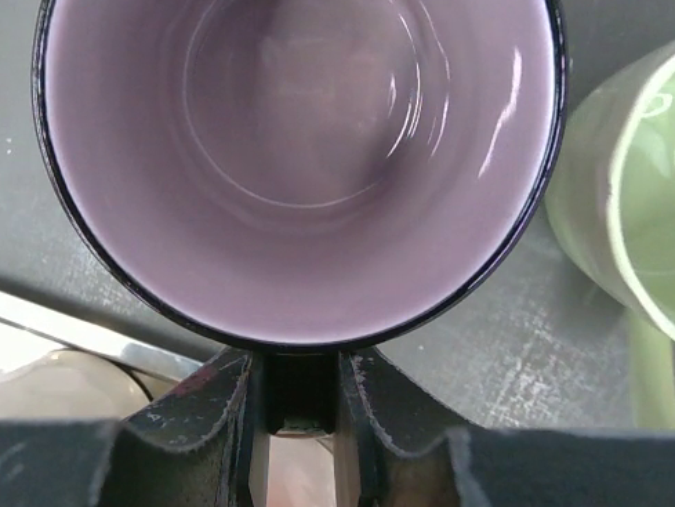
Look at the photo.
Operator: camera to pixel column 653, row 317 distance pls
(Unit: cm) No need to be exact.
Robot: 13 centimetres
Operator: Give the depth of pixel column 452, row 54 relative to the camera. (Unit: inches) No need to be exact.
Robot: 5 inches
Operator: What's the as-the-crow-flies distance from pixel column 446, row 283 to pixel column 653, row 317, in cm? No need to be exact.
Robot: 6 centimetres
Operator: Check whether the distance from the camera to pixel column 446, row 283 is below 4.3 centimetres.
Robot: no
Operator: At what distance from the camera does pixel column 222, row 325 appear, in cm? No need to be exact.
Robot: 10 centimetres
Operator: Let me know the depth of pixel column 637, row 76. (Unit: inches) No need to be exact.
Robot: 5 inches
